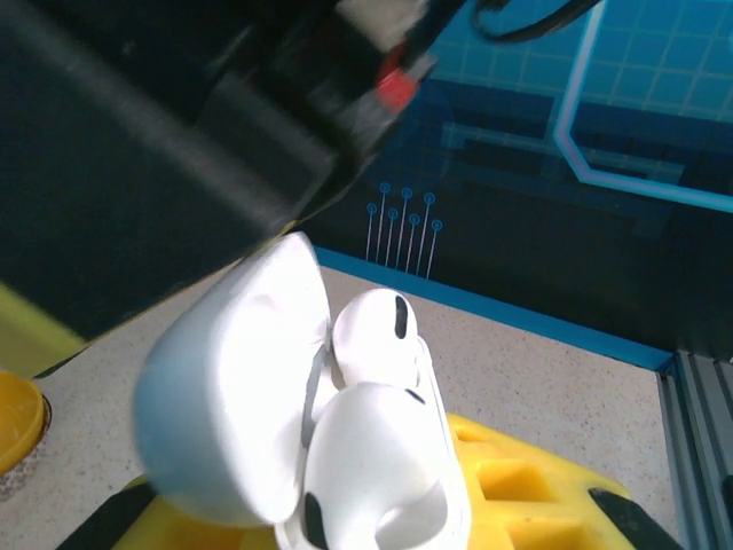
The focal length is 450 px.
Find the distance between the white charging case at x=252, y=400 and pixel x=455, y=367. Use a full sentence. The Euclidean distance from the white charging case at x=252, y=400 to pixel x=455, y=367 measures 0.515 metres.
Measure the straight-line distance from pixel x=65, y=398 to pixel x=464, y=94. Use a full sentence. Taking depth into account, pixel x=65, y=398 and pixel x=464, y=94 are 0.588 metres apart.
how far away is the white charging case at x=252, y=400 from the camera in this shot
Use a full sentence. The estimated depth of the white charging case at x=252, y=400 from the camera is 0.054 metres.
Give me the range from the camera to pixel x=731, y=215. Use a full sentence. The distance from the camera to pixel x=731, y=215 comes out to 0.518 metres.
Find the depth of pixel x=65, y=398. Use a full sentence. From the viewpoint of this photo, pixel x=65, y=398 is 0.456 metres away.
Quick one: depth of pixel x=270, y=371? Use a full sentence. Pixel x=270, y=371 appears at a camera distance of 0.061 metres.
